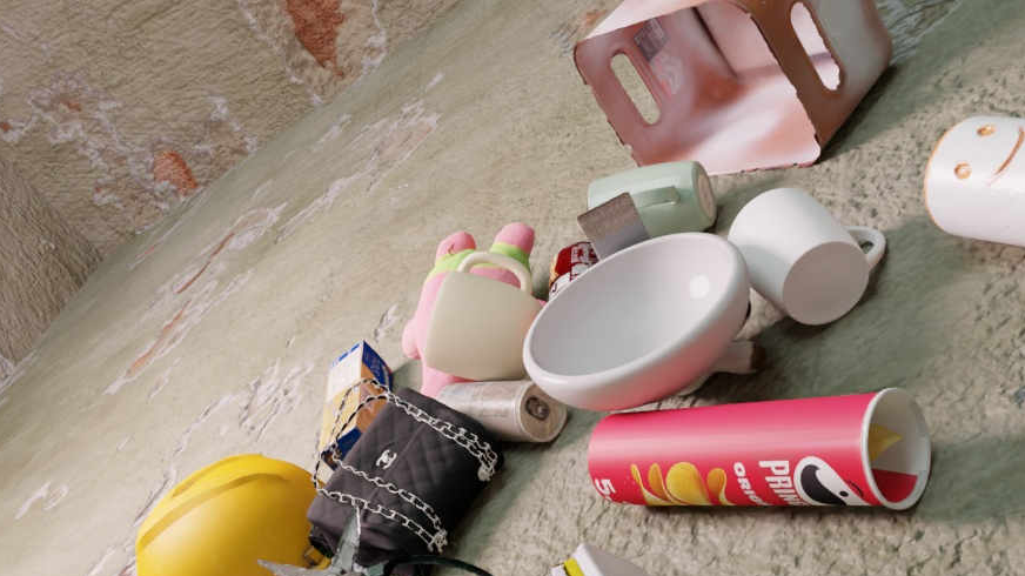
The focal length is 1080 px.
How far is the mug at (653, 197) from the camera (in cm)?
102.1
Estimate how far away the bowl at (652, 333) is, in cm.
80.3
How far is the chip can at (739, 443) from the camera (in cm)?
69.8
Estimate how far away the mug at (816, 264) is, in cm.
81.4
